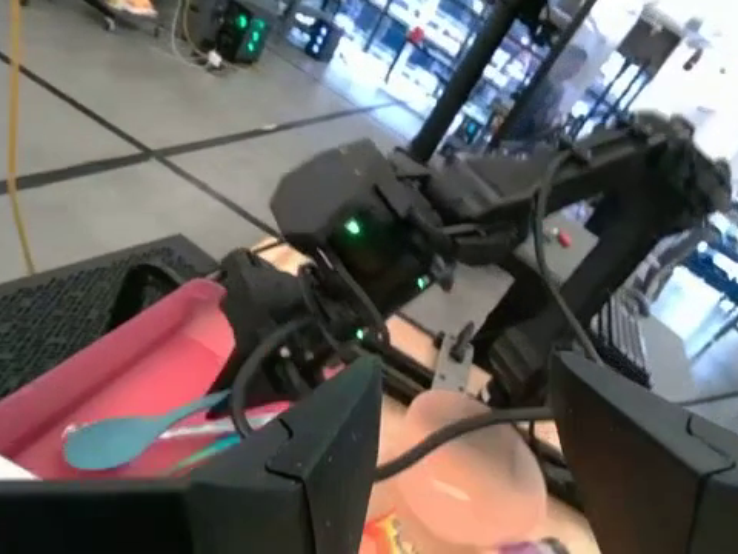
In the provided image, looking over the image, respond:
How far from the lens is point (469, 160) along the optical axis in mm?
366

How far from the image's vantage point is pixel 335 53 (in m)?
5.451

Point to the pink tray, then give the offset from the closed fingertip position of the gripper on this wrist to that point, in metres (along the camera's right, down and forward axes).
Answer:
[91,377], offset (-0.236, 0.058, 0.299)

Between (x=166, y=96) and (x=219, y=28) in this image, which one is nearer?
(x=166, y=96)

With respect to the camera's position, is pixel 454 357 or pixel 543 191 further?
pixel 454 357

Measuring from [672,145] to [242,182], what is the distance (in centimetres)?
266.2

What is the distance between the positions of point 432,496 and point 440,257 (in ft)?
0.945

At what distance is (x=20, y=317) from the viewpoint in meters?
0.792

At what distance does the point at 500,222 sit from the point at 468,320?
22.03 inches

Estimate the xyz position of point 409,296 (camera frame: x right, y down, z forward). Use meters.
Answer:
(0.030, 0.014, 0.360)

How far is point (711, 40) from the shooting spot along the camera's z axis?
3.938 meters

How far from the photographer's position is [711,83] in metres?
4.040

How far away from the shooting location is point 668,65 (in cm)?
412.4

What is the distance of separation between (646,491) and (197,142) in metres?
3.163

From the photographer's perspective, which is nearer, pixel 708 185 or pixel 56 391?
pixel 56 391

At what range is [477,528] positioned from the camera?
494 mm

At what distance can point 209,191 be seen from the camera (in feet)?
8.483

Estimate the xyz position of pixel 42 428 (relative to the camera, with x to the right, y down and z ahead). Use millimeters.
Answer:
(-232, 108, 375)
